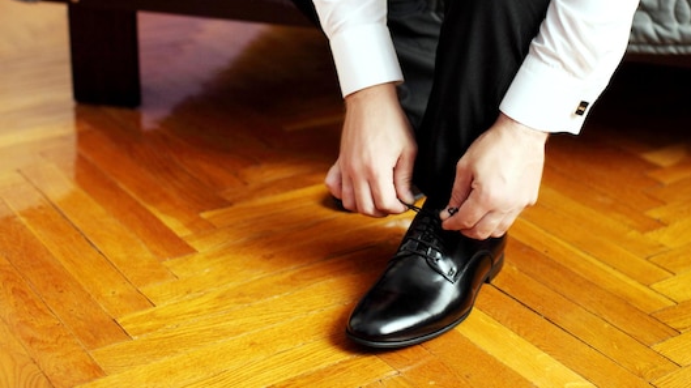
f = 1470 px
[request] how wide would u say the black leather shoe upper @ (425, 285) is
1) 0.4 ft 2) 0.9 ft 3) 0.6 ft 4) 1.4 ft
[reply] 1
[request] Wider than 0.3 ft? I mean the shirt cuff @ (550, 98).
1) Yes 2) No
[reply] 1
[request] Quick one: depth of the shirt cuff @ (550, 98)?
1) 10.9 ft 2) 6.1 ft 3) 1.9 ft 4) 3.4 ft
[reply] 2
